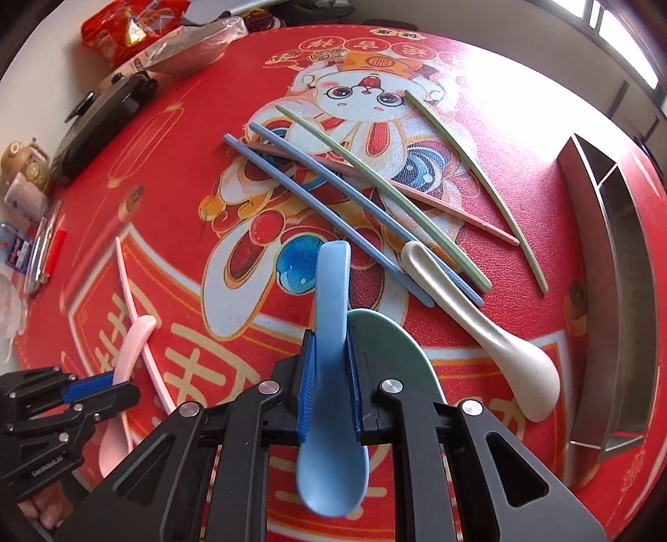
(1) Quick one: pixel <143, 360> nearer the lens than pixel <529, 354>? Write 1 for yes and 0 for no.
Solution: 0
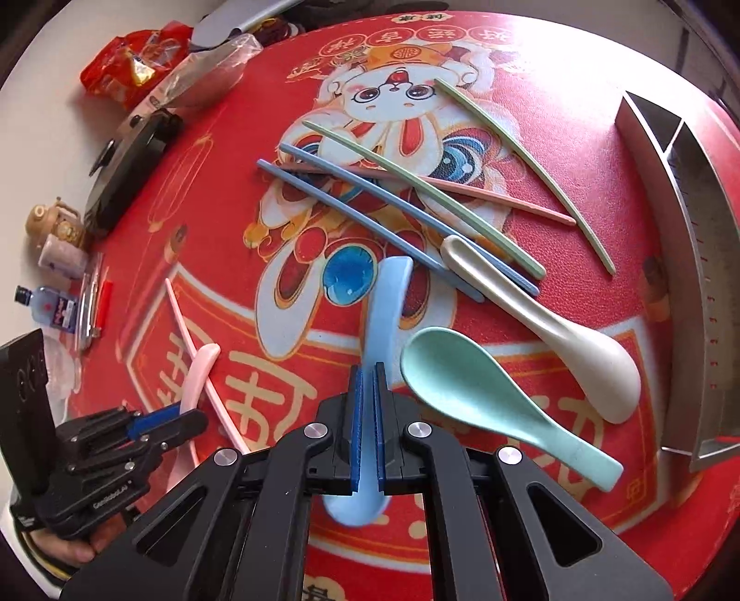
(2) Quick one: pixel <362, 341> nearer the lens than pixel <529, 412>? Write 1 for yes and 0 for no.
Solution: 0
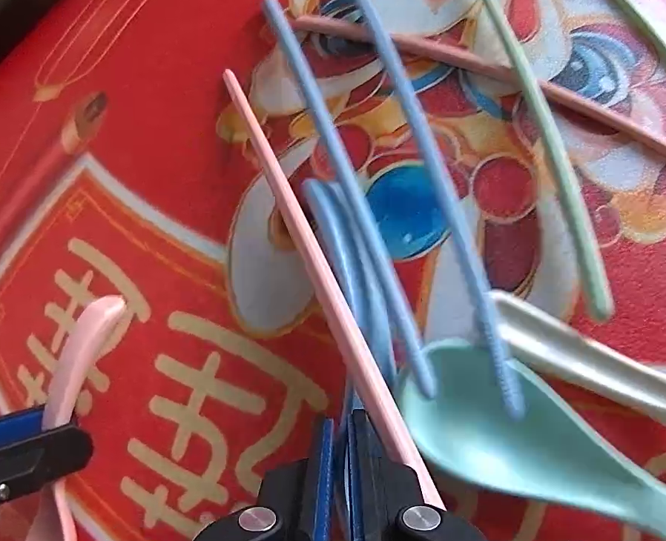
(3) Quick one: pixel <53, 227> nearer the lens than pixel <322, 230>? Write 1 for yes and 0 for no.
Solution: 0
